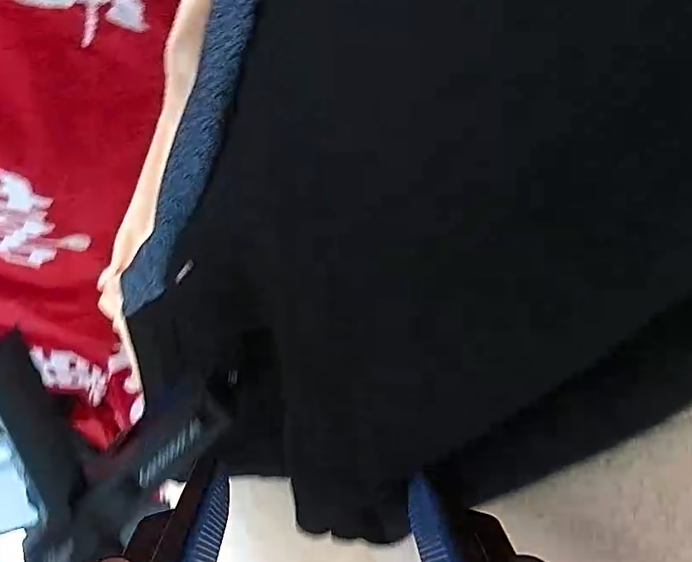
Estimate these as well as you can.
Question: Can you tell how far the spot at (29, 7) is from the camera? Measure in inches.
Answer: Roughly 8.2 inches.

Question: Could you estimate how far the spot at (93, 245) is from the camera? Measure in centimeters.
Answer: The depth is 46.1 centimeters.

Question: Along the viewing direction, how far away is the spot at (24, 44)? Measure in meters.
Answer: Estimated at 0.242 meters.

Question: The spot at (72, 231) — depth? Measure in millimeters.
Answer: It's about 432 millimeters away.

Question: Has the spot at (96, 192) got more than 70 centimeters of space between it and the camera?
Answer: No

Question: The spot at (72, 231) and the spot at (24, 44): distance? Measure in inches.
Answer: roughly 8.8 inches

